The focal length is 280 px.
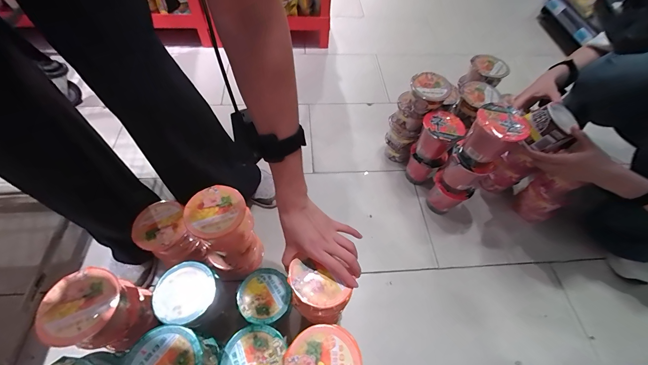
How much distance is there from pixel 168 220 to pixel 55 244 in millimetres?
368

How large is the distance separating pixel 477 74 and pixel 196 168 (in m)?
0.725

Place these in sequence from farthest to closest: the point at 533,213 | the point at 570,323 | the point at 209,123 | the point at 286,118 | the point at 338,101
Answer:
1. the point at 338,101
2. the point at 533,213
3. the point at 570,323
4. the point at 209,123
5. the point at 286,118

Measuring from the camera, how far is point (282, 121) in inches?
12.35

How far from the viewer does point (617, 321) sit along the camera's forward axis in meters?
0.655

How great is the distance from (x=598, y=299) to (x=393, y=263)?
0.502m

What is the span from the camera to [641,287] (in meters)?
0.686

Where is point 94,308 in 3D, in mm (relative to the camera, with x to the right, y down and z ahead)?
(-314, 173, 382)

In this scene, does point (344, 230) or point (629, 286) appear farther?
point (629, 286)

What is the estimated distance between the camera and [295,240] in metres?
0.398

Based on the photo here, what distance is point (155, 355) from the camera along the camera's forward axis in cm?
35.8

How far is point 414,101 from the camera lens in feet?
2.311

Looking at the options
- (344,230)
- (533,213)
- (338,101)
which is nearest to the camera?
(344,230)

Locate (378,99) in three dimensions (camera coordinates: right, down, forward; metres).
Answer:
(0.207, -0.314, 1.056)

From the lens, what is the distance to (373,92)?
1.089 metres

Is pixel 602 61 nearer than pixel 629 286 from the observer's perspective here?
Yes

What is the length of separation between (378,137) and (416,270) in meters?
0.437

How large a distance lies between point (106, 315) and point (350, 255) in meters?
0.342

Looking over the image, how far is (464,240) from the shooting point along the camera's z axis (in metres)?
0.757

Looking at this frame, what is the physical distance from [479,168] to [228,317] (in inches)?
26.23

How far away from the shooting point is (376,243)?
0.745 meters

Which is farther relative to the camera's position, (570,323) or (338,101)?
(338,101)

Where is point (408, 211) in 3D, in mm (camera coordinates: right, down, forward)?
(238, 83, 787)
